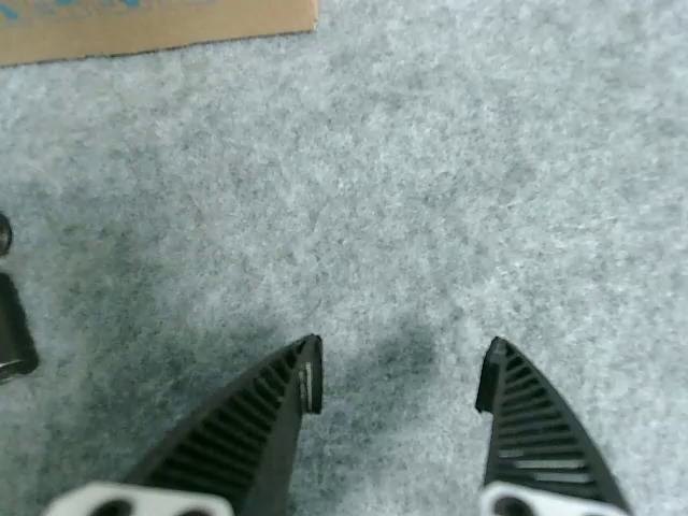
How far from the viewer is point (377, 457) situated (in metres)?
0.142

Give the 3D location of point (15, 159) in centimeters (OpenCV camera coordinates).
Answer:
(-12.8, -3.7, 18.2)

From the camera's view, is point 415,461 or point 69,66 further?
point 69,66

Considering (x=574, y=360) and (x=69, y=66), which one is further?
(x=69, y=66)

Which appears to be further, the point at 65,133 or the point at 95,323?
the point at 65,133

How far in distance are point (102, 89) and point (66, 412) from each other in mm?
119

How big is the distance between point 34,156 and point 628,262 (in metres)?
0.210

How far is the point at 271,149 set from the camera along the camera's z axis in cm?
17.3

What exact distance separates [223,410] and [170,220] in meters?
0.095

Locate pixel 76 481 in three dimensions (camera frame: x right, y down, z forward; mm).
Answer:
(-85, 68, 147)

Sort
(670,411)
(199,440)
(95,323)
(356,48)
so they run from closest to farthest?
(199,440) → (670,411) → (95,323) → (356,48)

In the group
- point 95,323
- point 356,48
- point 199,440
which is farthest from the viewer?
point 356,48

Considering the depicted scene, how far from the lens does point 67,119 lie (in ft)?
0.607

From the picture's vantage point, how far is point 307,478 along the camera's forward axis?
0.465ft

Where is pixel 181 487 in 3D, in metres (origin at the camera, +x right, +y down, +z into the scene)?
(-0.027, 0.036, 0.076)

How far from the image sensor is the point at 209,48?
0.612ft

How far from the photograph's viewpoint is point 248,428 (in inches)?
3.58

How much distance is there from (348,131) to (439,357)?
0.084m

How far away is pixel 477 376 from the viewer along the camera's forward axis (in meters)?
0.146

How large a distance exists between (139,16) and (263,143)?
6.0 centimetres

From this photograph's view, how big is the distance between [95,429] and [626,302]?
16.8 centimetres

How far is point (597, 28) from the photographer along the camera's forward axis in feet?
0.570

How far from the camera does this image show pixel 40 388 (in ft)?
0.514
